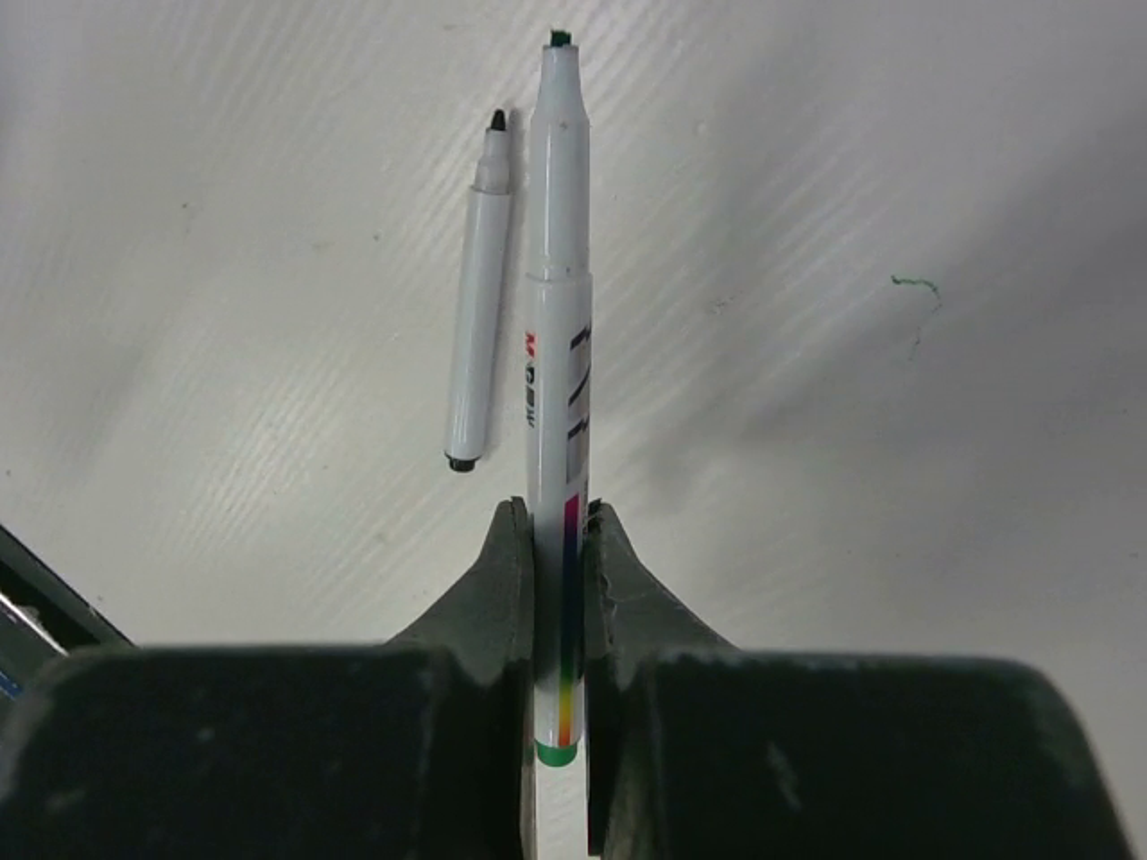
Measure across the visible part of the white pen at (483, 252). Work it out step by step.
Physical span ≈ 8.6 cm
Edge pixels: (461, 472), (498, 110)
Span in the image = √((498 − 461)² + (472 − 110)²) = 364 px
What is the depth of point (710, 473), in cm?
16.7
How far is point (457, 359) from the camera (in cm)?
16.7
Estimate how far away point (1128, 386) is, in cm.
13.0
